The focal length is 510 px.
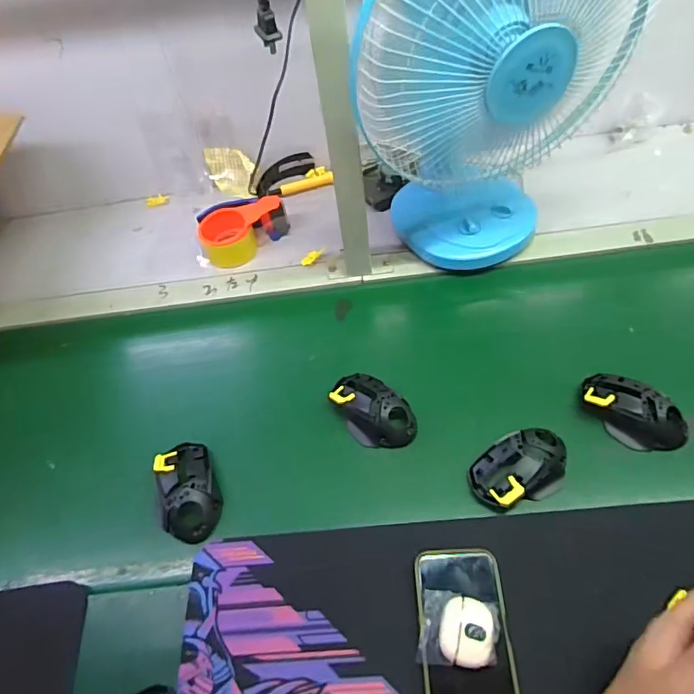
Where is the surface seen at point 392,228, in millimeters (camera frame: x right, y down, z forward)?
(72, -184, 787)

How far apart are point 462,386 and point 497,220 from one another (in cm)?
26.7

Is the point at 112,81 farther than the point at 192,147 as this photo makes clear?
No

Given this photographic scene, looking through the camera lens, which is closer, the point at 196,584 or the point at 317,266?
the point at 196,584

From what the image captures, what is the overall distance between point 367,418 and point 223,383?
0.828 ft

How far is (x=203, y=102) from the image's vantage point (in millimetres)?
819

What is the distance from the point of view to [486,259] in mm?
721

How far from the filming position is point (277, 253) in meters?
0.81

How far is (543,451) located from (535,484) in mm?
36

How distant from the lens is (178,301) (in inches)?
30.58

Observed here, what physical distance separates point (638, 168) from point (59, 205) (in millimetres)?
1028

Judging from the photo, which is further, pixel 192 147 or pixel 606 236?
pixel 192 147

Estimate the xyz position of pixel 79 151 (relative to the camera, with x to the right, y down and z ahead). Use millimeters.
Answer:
(-468, -341, 884)

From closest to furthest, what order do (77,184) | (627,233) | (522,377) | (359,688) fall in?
(359,688)
(627,233)
(522,377)
(77,184)

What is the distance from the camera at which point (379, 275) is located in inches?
30.01

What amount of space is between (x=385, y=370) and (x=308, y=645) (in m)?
0.41

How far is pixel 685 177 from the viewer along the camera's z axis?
83.1cm

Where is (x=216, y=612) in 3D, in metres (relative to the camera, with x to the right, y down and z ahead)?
(-0.131, 0.265, 0.505)

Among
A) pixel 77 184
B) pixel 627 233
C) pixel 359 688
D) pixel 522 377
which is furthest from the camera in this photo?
pixel 77 184

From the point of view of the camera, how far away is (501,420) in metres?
0.82

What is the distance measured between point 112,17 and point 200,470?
0.64 metres

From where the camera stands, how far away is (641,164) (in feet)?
2.80

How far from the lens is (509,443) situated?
0.56m
